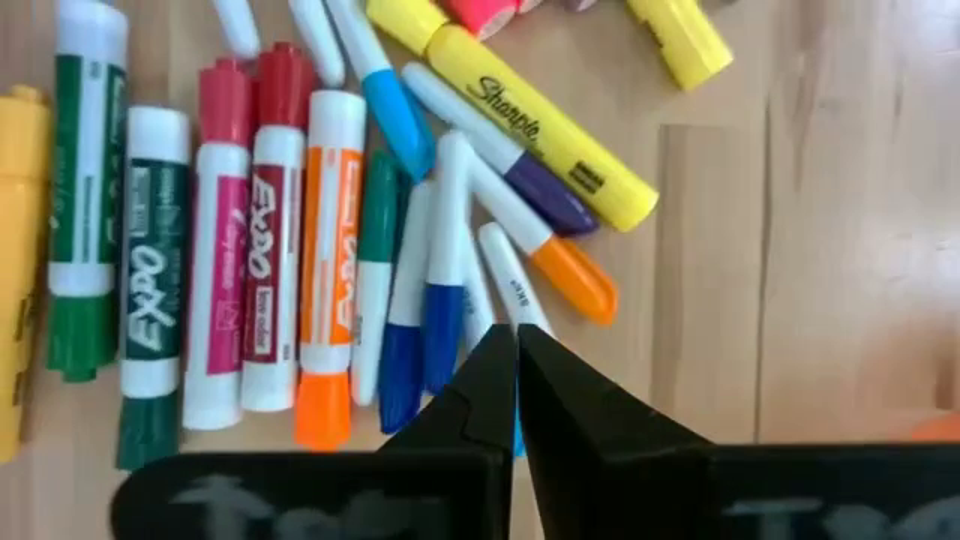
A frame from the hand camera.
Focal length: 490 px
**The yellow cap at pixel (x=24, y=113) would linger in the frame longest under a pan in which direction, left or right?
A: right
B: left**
B

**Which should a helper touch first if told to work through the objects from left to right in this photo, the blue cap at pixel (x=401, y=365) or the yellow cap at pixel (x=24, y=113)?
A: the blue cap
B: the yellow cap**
B

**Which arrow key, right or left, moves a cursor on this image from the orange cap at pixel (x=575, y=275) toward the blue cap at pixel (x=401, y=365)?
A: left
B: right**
A

